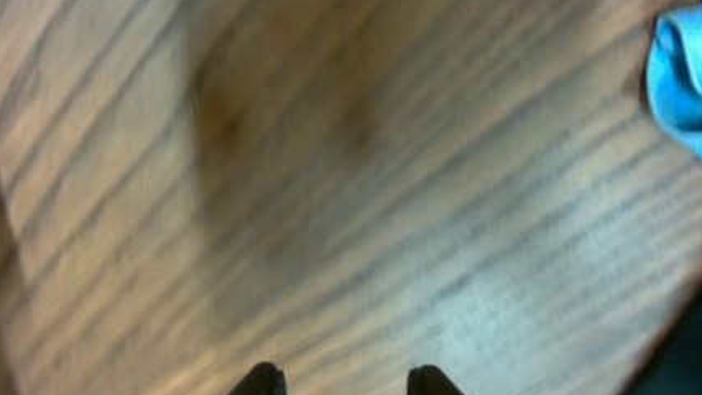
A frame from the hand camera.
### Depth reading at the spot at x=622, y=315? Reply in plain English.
The depth of the spot at x=622, y=315 is 142 mm.

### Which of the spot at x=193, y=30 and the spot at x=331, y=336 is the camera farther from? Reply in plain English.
Of the spot at x=193, y=30 and the spot at x=331, y=336, the more distant from the viewpoint is the spot at x=331, y=336.

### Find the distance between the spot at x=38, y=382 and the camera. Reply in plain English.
The distance between the lens and the spot at x=38, y=382 is 155 mm.

